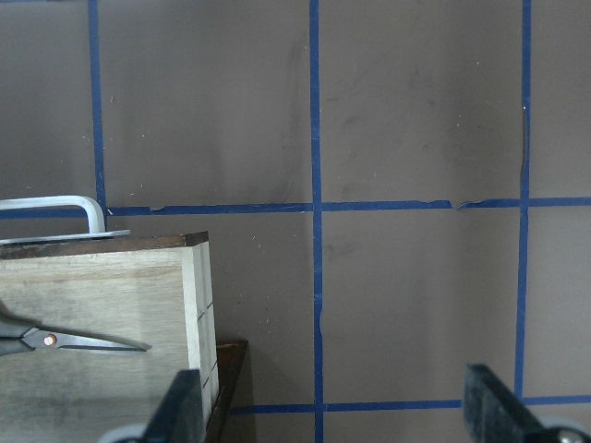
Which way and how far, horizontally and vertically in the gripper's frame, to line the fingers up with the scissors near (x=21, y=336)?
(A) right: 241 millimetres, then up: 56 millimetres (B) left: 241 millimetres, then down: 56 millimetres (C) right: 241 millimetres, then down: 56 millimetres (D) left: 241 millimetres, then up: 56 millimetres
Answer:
(B)
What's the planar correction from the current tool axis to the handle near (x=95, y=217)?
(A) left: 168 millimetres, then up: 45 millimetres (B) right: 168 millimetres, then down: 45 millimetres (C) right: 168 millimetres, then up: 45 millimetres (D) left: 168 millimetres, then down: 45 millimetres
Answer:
(A)
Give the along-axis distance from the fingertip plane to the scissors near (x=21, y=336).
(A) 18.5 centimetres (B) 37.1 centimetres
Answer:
(A)
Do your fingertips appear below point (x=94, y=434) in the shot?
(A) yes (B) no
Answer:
(B)
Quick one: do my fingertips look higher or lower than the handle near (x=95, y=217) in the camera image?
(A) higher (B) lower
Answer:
(B)
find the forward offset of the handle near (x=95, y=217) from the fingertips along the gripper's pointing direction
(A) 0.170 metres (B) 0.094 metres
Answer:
(A)
